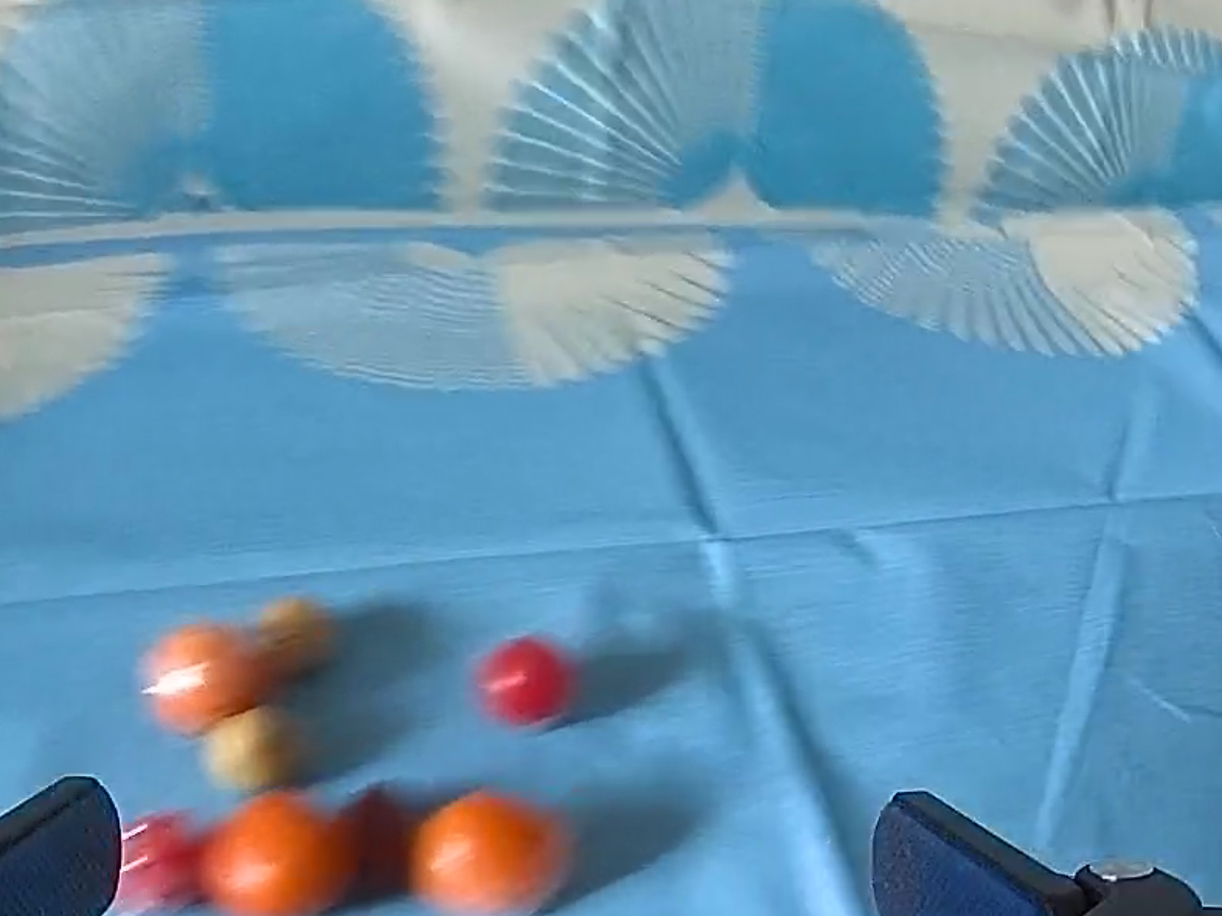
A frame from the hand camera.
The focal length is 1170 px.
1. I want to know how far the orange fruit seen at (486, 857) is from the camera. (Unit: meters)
0.305 m
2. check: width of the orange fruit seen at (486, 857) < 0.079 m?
Yes
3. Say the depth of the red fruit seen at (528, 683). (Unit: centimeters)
35.8 cm
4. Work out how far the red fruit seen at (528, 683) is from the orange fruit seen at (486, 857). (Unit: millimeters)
68 mm
